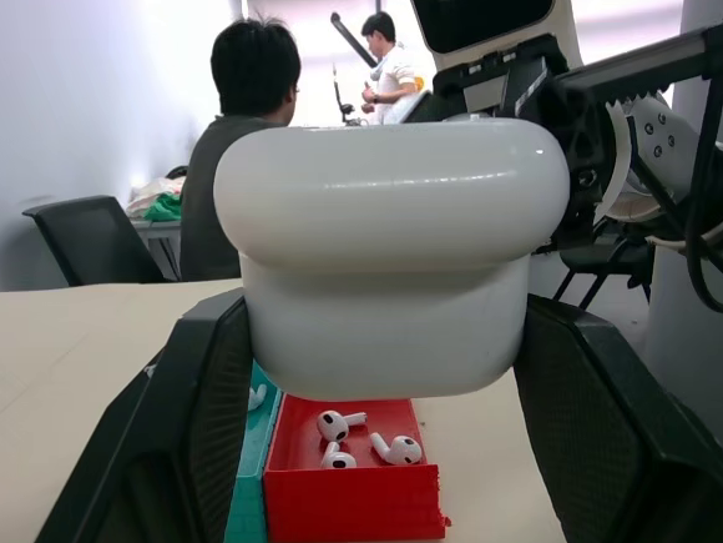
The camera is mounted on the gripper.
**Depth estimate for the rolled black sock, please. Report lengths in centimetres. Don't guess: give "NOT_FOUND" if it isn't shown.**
NOT_FOUND

**Distance of the red tray from the lens, in centimetres? Don't guess: give "NOT_FOUND" if it isn't shown.**
approximately 21.0 cm

**What's the depth of the surface at column 393, row 182 in this frame, in centimetres?**
approximately 7.4 cm

**Give a pixel on the white case, and its distance along the optical axis in centimetres. Don't guess: give "NOT_FOUND" if it isn't shown.**
column 392, row 254, 7.7 cm

